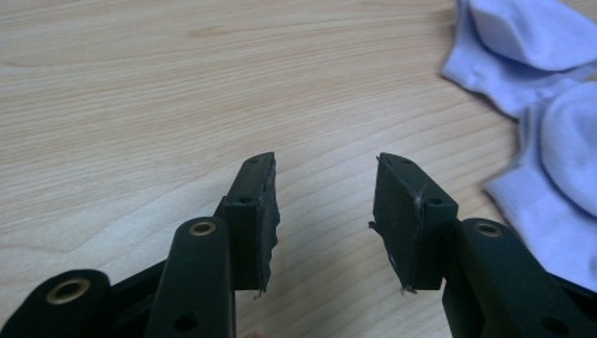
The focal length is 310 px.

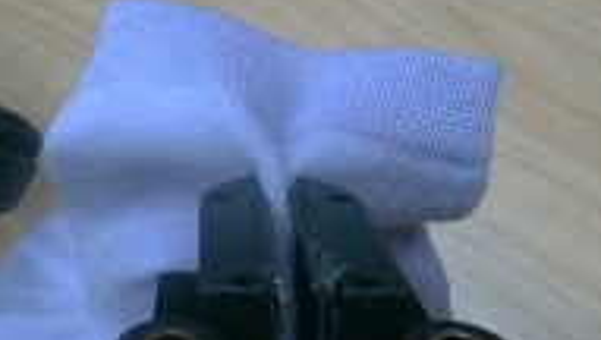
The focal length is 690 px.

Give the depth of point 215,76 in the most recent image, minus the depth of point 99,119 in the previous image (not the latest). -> -45mm
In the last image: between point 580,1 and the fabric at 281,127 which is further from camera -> point 580,1
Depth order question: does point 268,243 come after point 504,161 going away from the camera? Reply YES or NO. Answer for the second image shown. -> NO
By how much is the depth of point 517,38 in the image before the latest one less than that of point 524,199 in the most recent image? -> 63mm
